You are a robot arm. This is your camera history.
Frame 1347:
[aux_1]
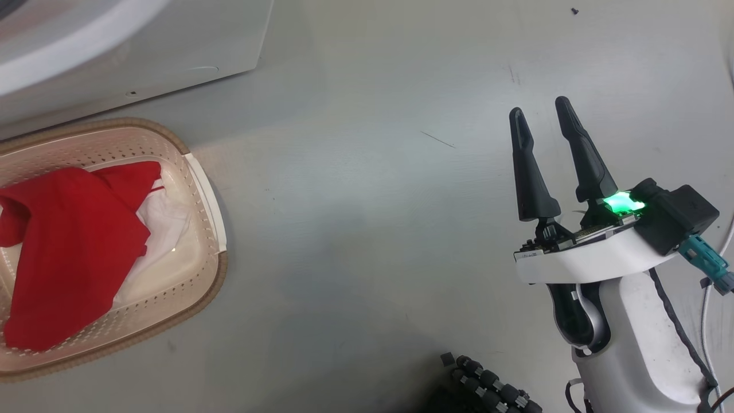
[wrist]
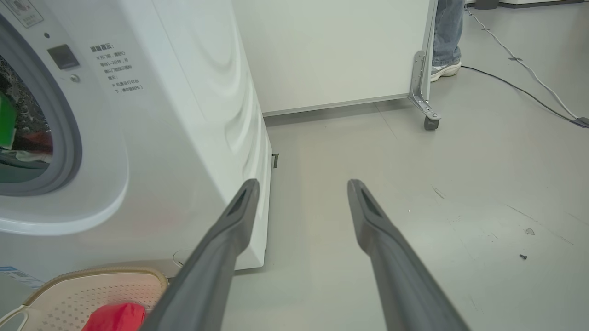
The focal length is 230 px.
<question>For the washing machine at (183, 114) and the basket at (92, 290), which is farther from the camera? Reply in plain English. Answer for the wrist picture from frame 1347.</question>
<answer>I think the basket.</answer>
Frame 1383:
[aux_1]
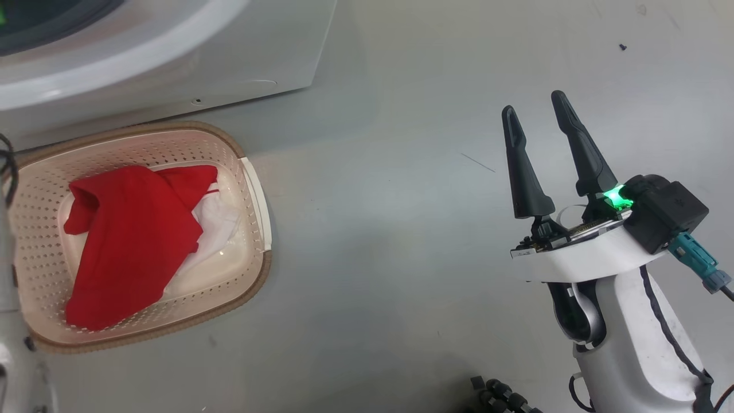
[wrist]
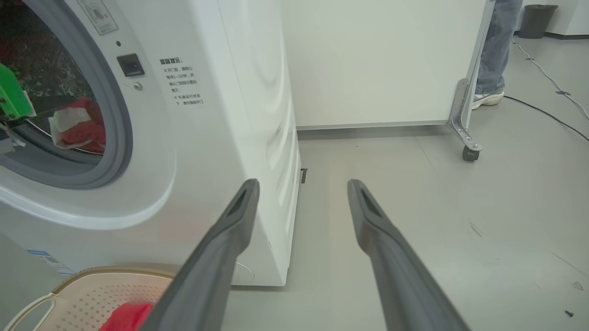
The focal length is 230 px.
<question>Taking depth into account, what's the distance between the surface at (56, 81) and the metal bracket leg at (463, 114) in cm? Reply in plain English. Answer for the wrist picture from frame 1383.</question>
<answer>Approximately 106.3cm.</answer>
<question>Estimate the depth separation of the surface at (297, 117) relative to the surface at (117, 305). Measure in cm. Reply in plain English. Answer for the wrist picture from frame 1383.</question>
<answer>About 43.0cm further away.</answer>
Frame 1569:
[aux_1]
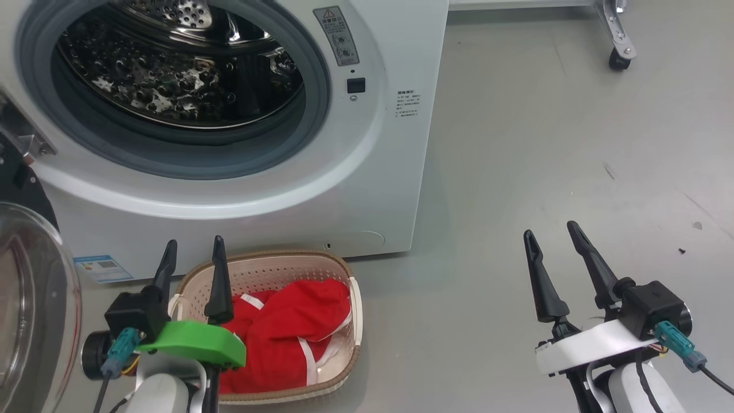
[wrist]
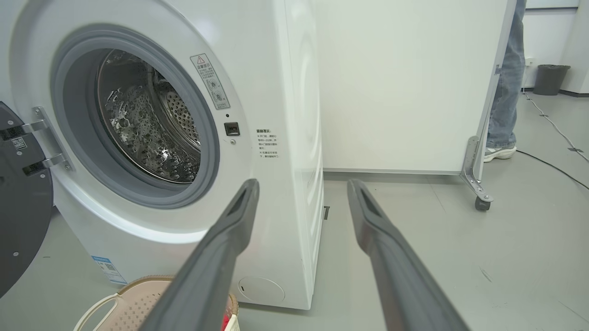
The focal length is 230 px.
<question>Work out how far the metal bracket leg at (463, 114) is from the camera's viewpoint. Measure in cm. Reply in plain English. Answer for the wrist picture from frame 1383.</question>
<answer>The depth is 80.4cm.</answer>
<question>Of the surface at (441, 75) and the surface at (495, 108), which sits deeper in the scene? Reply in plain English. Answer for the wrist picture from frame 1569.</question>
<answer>the surface at (495, 108)</answer>
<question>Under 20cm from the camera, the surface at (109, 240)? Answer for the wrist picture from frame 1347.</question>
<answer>Nope.</answer>
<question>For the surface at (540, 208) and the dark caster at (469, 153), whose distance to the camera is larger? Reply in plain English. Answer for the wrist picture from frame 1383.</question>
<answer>That would be the dark caster at (469, 153).</answer>
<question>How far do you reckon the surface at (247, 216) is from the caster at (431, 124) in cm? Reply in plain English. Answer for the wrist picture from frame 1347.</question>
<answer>That's roughly 87.0cm.</answer>
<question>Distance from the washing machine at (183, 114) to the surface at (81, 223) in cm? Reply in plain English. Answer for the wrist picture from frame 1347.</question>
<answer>That's roughly 29.2cm.</answer>
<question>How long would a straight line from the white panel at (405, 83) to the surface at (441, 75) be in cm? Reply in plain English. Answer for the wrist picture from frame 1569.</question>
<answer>Somewhere around 11.1cm.</answer>
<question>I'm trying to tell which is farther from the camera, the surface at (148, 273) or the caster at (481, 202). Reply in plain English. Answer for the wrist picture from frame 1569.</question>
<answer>The caster at (481, 202), I'd say.</answer>
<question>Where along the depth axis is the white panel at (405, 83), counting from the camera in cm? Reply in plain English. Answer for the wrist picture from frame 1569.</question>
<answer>The camera is 77.5cm from the white panel at (405, 83).</answer>
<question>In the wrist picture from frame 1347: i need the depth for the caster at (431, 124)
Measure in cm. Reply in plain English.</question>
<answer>I'd estimate 77.3cm.</answer>
